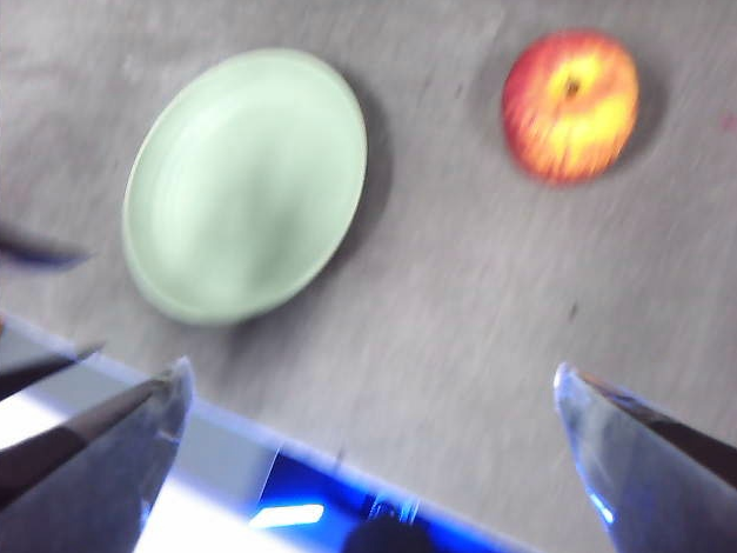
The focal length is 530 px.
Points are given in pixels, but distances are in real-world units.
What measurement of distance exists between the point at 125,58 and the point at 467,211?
0.365 metres

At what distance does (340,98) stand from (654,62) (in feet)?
0.654

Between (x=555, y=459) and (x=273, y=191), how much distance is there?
262 millimetres

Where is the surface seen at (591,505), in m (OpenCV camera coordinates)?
(0.115, 0.118, 0.273)

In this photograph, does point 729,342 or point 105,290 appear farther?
point 105,290

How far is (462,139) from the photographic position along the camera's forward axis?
351mm

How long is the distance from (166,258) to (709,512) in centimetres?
39.8

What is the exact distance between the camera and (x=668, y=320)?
281mm

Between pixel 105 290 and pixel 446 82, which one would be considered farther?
pixel 105 290

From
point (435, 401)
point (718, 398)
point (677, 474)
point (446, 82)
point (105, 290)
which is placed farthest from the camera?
point (105, 290)

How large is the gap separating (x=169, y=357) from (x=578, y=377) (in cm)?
33.4

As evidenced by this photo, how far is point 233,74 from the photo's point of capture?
16.42 inches

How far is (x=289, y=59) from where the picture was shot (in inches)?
15.46

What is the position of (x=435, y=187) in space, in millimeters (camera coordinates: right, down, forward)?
(44, -59, 350)

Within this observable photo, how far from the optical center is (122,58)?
1.632ft

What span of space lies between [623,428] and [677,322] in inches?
8.22

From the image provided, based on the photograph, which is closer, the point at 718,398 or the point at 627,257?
the point at 718,398

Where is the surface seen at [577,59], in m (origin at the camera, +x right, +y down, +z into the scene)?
(0.106, -0.110, 0.267)

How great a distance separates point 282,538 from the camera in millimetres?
336

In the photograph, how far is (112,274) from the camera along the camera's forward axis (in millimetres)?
434

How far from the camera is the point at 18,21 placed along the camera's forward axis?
579mm

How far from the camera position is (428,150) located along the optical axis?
0.359 m

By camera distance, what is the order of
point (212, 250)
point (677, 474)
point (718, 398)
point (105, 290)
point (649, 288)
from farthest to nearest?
point (105, 290) > point (212, 250) > point (649, 288) > point (718, 398) > point (677, 474)
